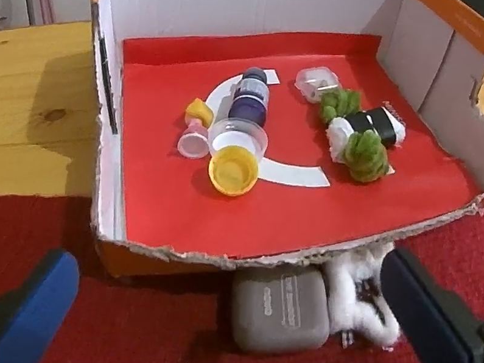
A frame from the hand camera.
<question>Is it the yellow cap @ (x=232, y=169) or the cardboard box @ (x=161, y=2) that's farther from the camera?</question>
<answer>cardboard box</answer>
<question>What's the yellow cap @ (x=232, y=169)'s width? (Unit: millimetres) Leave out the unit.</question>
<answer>30</answer>
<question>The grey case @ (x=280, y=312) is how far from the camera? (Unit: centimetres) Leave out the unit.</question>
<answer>16.8</answer>
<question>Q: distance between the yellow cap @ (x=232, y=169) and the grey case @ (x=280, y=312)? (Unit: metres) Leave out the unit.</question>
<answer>0.096</answer>
